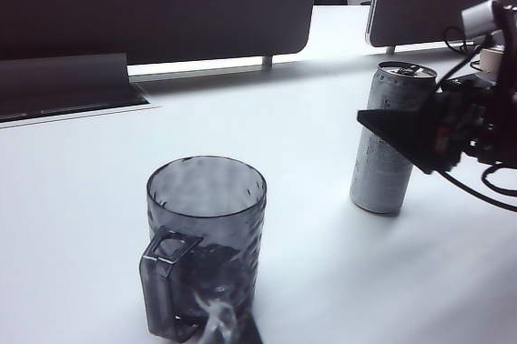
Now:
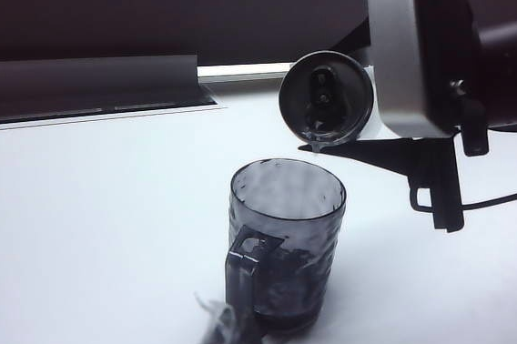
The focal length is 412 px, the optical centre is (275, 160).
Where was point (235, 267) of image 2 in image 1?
[149, 272]
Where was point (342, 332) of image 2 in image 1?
[273, 324]
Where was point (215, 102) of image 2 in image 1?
[147, 101]
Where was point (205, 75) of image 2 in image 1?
[136, 73]
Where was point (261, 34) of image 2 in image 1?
[193, 30]
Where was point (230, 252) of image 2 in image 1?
[144, 256]
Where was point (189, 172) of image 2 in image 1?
[118, 175]
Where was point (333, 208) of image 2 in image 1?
[257, 202]
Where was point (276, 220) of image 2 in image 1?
[195, 219]
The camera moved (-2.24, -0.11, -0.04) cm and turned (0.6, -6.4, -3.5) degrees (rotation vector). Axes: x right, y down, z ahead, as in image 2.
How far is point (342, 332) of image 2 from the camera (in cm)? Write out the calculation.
In image 1: (273, 324)
Lens distortion: small
With the camera's turn undone = (273, 324) rotated by (-0.6, 6.4, 3.5) degrees = (309, 331)
Parallax in x = 309 - 342 = -33 px
Pixels from centre = 309 - 275 = 34 px
Depth = (focal length · move right - pixels from centre · move ahead) / parallax = (412 · (-2.24) - 34 · (-0.04)) / (-33) = (-922.88 - (-1.36)) / (-33) = -921.52 / (-33) = 27.9 cm
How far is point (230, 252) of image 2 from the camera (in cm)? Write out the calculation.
In image 1: (144, 256)
Lens distortion: small
With the camera's turn undone = (144, 256) rotated by (-0.6, 6.4, 3.5) degrees = (187, 251)
Parallax in x = 187 - 230 = -43 px
Pixels from centre = 187 - 275 = -88 px
Depth = (focal length · move right - pixels from centre · move ahead) / parallax = (412 · (-2.24) - (-88) · (-0.04)) / (-43) = (-922.88 - 3.52) / (-43) = -926.4 / (-43) = 21.5 cm
